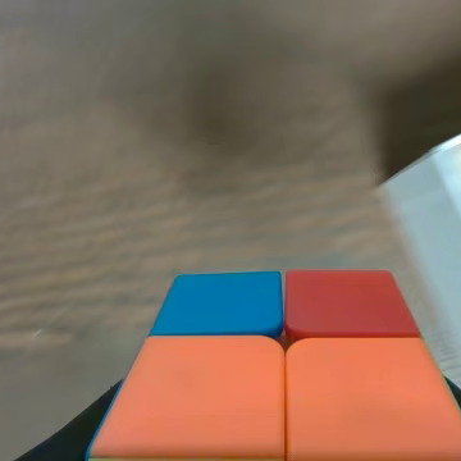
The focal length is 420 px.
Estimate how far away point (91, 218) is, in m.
0.269
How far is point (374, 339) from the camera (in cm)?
7.4
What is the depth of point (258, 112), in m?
0.274
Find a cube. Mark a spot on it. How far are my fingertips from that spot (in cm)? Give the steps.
Where the fingertips would meet: pixel (275, 378), depth ≈ 9.5 cm
Cube: pixel (197, 407), depth ≈ 6.0 cm
Forward = object depth − fingertip depth = 6.0 − 9.5 = -3.5 cm
Right of the fingertips ≈ -1.1 cm
Down from the fingertips ≈ -0.8 cm
Distance = √(forward² + right² + down²) = √((-3.5)² + (-1.1)² + (-0.8)²) = 3.8 cm
